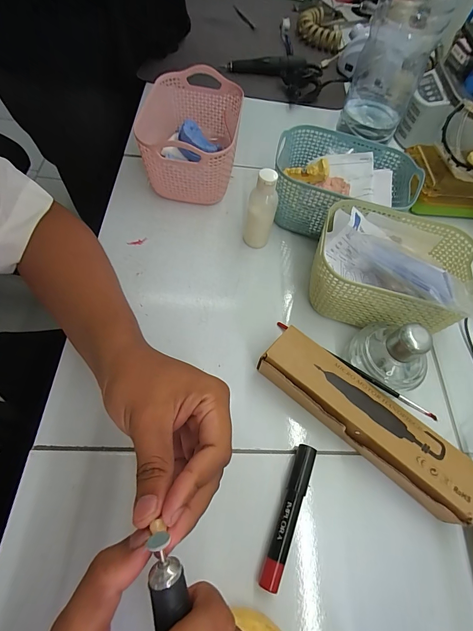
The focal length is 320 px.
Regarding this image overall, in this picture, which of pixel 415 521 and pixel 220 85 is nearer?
pixel 415 521

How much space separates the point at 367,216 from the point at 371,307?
0.113 meters

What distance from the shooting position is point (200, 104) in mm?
481

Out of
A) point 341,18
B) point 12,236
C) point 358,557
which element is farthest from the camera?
point 341,18

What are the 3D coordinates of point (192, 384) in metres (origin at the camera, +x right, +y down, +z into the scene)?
(-0.029, 0.046, 0.213)

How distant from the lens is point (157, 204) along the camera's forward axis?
0.442 meters

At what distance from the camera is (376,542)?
10.63 inches

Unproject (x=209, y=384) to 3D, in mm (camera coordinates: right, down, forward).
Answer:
(-18, 47, 217)

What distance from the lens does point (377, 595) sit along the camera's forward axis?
251 millimetres

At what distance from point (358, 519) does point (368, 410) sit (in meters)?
0.098

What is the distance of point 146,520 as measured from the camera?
0.167 meters

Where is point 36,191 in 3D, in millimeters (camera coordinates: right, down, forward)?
(-203, -125, 333)

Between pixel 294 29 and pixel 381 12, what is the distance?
44.2 centimetres

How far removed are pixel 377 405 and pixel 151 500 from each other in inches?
8.19

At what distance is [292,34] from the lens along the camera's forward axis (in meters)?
0.729

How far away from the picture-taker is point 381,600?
9.85 inches

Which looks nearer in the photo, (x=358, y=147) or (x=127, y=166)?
(x=358, y=147)

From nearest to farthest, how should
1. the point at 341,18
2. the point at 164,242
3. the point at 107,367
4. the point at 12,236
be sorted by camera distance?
the point at 107,367 < the point at 12,236 < the point at 164,242 < the point at 341,18

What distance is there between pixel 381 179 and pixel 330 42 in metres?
0.542

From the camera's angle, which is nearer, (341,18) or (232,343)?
(232,343)

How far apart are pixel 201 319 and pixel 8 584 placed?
0.264 m

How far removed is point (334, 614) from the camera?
24.6cm

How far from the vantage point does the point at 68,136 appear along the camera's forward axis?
0.681m
